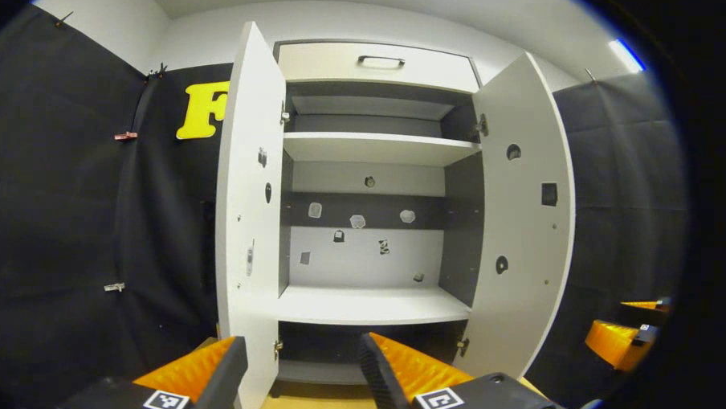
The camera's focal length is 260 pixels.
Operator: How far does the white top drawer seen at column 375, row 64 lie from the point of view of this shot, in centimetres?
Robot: 52.5 cm from the camera.
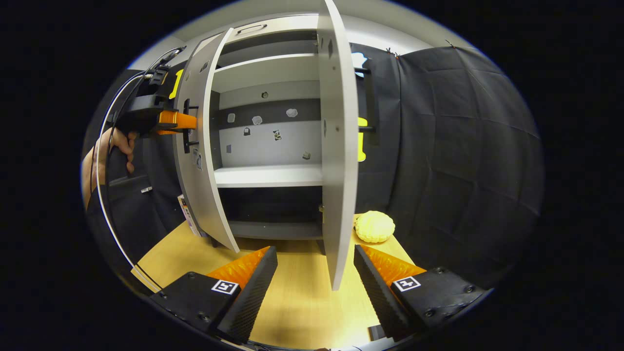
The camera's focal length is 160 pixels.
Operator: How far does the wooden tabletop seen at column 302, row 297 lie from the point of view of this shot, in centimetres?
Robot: 31.5 cm from the camera.
